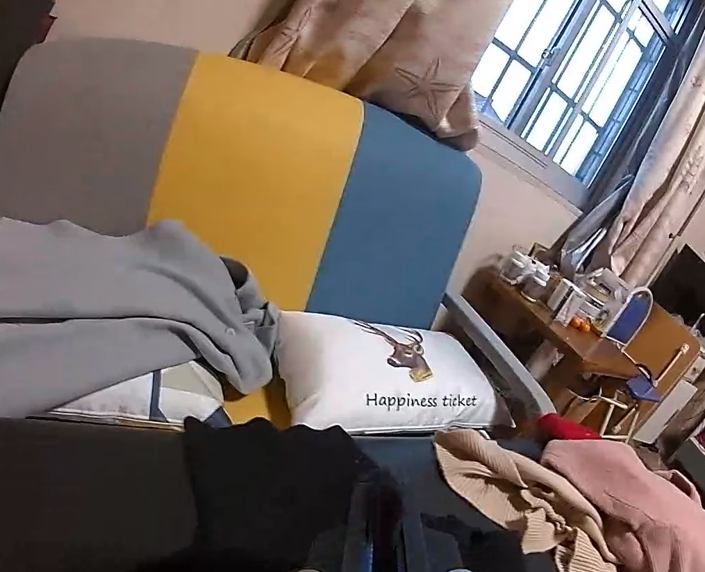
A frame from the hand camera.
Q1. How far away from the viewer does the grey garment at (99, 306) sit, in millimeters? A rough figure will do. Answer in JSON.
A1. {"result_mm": 559}

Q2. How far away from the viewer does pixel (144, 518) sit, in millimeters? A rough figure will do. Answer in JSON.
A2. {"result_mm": 294}

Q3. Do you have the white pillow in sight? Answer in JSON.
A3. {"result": true}

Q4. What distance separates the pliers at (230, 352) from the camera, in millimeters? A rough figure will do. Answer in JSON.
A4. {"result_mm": null}

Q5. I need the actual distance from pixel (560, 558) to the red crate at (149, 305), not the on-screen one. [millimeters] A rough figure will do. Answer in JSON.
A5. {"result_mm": null}

